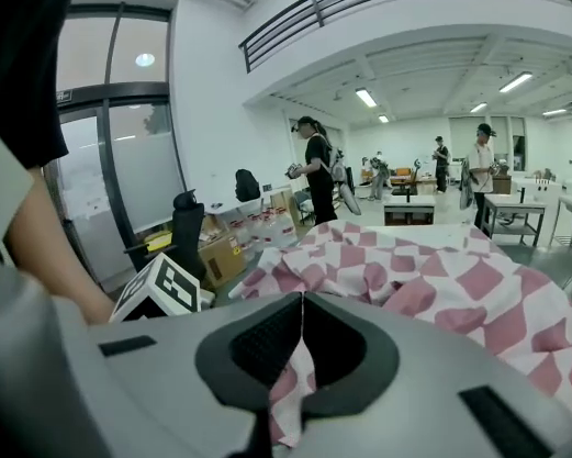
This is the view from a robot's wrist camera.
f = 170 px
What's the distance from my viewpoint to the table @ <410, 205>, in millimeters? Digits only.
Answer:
1524
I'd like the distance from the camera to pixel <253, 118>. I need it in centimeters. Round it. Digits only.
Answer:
266
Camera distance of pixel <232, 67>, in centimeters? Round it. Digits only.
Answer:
206
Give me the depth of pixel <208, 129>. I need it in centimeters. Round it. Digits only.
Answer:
211
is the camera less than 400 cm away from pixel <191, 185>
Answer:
yes
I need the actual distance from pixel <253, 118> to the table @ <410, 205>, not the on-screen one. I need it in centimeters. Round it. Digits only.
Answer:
292
